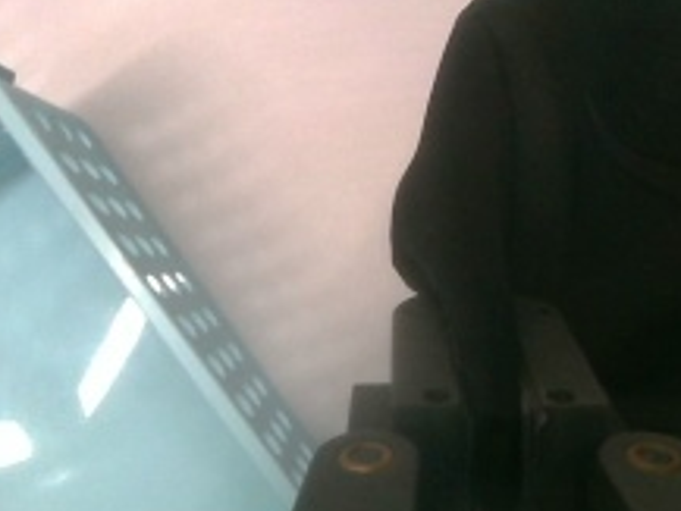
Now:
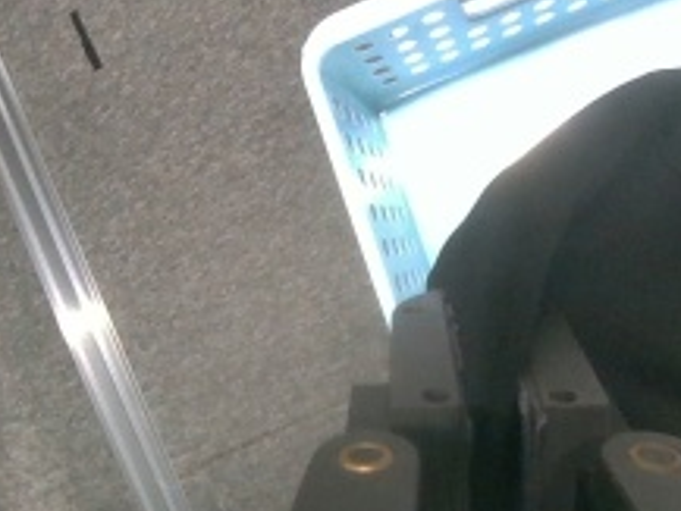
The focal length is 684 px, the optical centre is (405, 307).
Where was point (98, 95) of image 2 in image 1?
out of view
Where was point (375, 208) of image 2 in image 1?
out of view
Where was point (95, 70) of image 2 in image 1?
out of view
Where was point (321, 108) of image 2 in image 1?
out of view
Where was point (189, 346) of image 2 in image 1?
out of view
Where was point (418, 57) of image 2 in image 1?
out of view
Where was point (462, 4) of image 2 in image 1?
out of view
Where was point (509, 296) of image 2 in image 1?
moved
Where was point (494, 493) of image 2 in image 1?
on the gripper
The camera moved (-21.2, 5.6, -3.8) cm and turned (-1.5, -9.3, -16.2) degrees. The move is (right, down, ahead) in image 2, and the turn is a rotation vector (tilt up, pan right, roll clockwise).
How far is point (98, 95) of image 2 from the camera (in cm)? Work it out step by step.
Match in image 1: out of view, so can't triangulate
Estimated depth: about 105.3 cm
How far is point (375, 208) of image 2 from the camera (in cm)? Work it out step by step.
Match in image 1: out of view, so can't triangulate
Estimated depth: about 27.2 cm
